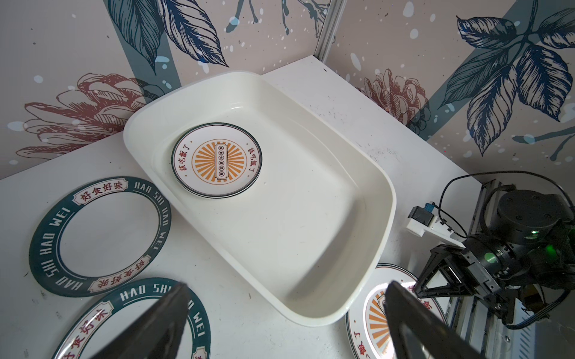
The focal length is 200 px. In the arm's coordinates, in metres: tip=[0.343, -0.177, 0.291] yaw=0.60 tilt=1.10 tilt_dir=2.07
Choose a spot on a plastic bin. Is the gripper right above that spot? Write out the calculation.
Plastic bin: at (279, 223)
Going straight down, the gripper lands at: (250, 320)
Error right in the picture ≈ 0.044 m
Error up in the picture ≈ 0.149 m
Picture right, in the arm's axes = (cos(yaw), sin(yaw)) = (cos(0.60), sin(0.60)) = (0.825, 0.565)
Picture up, in the arm's axes = (-sin(yaw), cos(yaw)) = (-0.565, 0.825)
Move = error right × picture right + error up × picture up = 0.044 × (0.825, 0.565) + 0.149 × (-0.565, 0.825) = (-0.048, 0.148) m
Target = tip + move = (0.343, -0.177) + (-0.048, 0.148) = (0.295, -0.029) m
Length of the move = √((-0.048)² + 0.148²) = 0.156 m
Lined up (within 0.02 m)? 0.156 ≥ 0.02, so no
